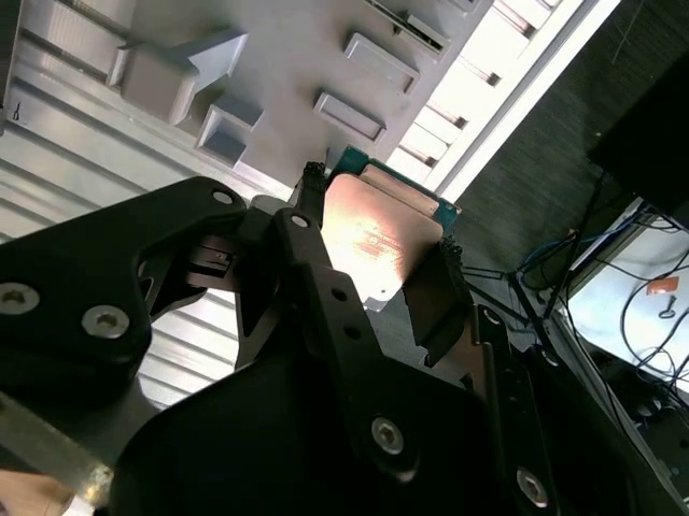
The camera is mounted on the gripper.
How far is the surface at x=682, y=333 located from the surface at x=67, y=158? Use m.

1.760 m

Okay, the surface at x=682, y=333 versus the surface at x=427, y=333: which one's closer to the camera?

the surface at x=427, y=333

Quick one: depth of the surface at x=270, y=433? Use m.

0.063 m

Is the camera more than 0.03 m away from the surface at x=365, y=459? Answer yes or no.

yes

